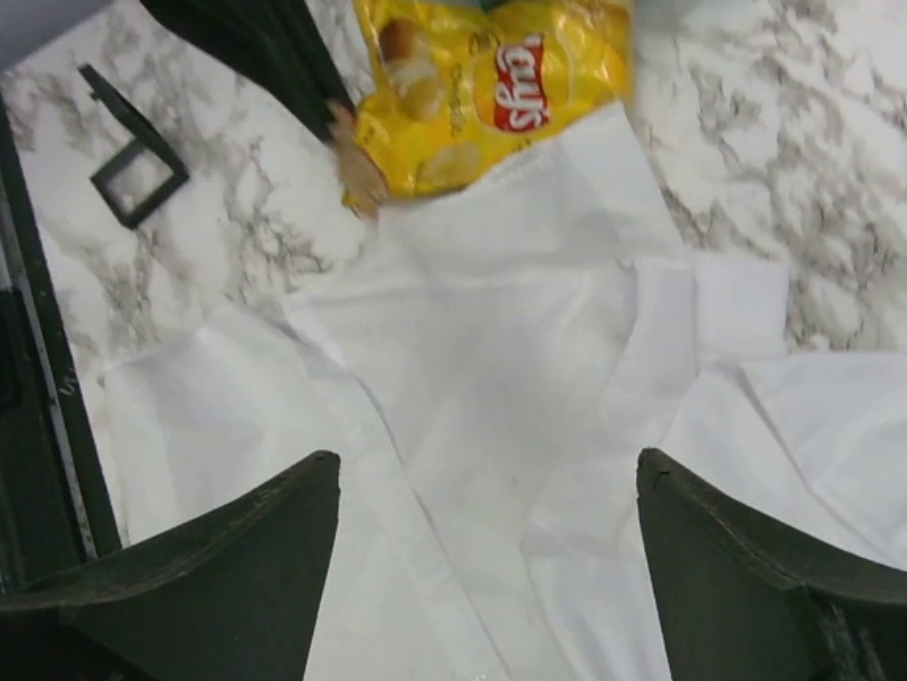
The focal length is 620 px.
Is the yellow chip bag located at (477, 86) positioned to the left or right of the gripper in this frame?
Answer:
left
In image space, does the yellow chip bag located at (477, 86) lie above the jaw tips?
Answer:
yes
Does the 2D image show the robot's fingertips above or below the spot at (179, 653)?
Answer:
above
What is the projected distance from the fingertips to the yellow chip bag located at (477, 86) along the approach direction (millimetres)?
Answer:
approx. 378 millimetres
